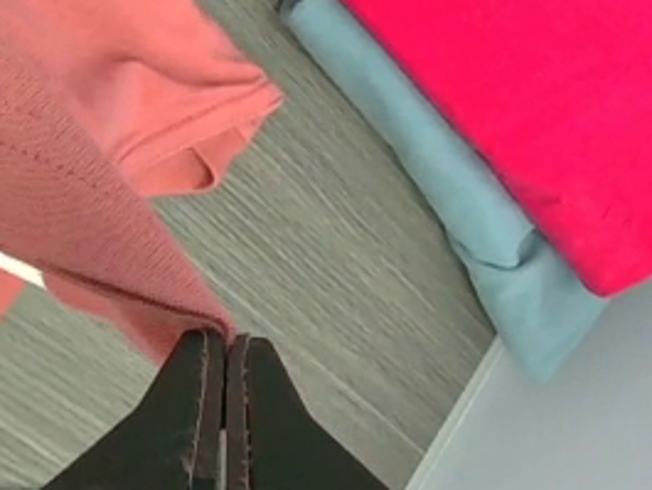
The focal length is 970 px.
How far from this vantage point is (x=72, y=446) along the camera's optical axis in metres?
0.356

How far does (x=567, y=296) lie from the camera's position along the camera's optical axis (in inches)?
18.93

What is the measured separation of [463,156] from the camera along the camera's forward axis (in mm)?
411

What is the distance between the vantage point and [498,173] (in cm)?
42.0

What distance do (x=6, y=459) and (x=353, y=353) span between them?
0.165m

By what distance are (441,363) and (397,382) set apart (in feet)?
0.097

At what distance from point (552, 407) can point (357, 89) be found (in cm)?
23.4

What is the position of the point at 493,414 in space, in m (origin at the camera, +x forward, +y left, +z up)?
(0.517, -0.087, -0.089)

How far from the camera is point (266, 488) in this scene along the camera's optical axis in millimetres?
83

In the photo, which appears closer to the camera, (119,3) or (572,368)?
(119,3)

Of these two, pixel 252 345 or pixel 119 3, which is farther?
pixel 119 3

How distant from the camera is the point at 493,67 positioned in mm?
391

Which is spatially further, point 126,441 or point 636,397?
point 636,397

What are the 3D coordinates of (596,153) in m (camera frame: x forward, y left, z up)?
(0.423, -0.115, 0.039)

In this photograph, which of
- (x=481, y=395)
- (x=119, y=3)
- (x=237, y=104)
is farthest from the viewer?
(x=481, y=395)

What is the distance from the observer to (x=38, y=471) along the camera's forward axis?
34.8 centimetres

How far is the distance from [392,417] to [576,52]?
186mm

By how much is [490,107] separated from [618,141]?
0.068m

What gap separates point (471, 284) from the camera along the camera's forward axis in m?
0.484

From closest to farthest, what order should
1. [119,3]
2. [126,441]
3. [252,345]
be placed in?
[126,441] → [252,345] → [119,3]

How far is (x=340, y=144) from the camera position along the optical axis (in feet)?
1.357

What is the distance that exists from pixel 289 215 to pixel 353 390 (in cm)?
9.3

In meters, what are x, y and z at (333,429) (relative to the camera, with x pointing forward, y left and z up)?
(0.442, -0.003, -0.084)
